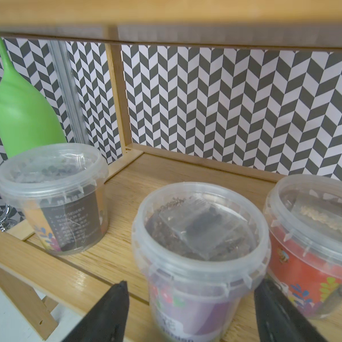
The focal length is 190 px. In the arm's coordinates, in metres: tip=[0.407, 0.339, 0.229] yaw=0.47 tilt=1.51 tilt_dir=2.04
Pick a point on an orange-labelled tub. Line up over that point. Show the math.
Orange-labelled tub: pixel (57, 201)
Where the gripper would land: (180, 330)
Offset right in the image ≈ -0.081 m
Offset up in the image ≈ 0.043 m
Image right, in the arm's axes = (cos(yaw), sin(yaw)) = (cos(0.47), sin(0.47)) = (0.892, 0.453)
Image up, in the arm's axes = (-sin(yaw), cos(yaw)) = (-0.453, 0.892)
Move = offset right × image right + offset up × image up = -0.081 × (0.892, 0.453) + 0.043 × (-0.453, 0.892) = (-0.092, 0.002) m
Target = tip + move = (0.407, 0.339) + (-0.092, 0.002) = (0.315, 0.341) m
Length of the move = √((-0.092)² + 0.002²) = 0.092 m
Lined up to begin with (within 0.02 m)? 0.092 ≥ 0.02, so no
